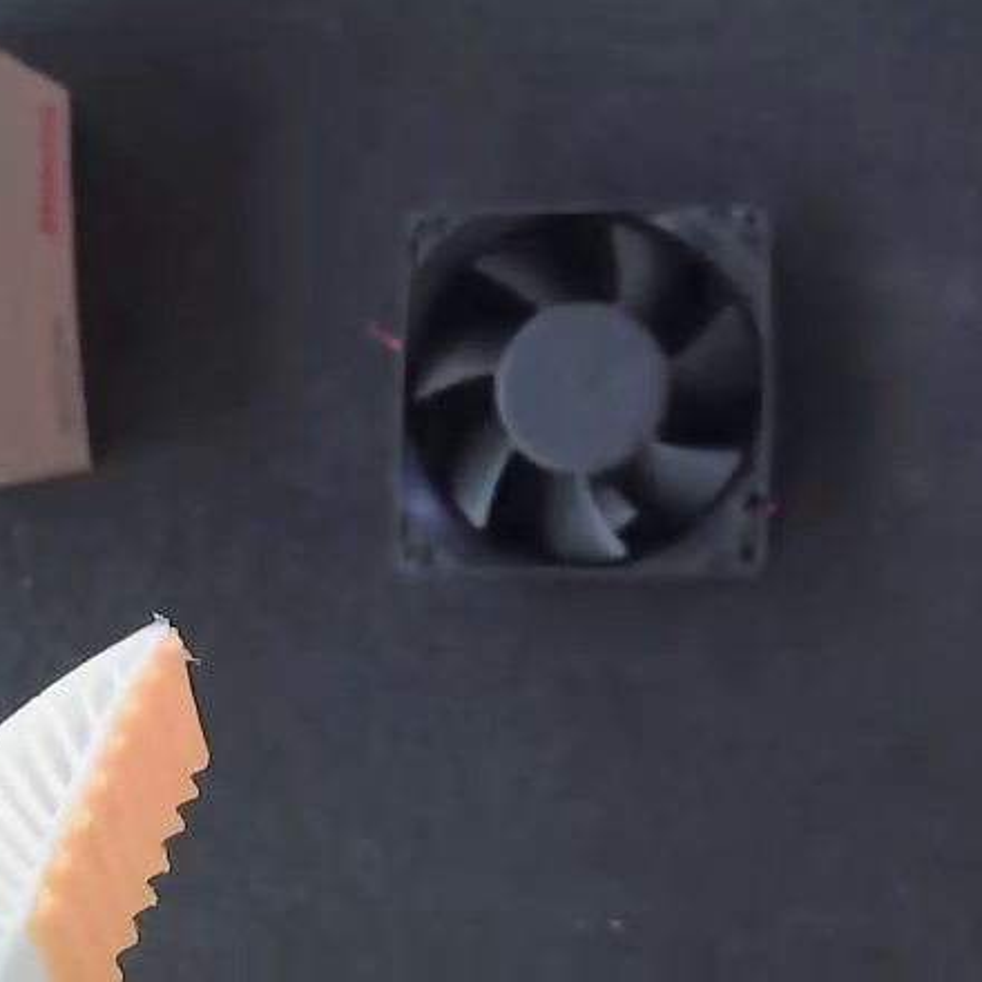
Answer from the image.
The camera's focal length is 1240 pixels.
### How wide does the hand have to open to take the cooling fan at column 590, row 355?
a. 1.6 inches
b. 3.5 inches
b.

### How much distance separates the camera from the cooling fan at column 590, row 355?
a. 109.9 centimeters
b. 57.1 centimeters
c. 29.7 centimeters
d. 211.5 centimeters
c.

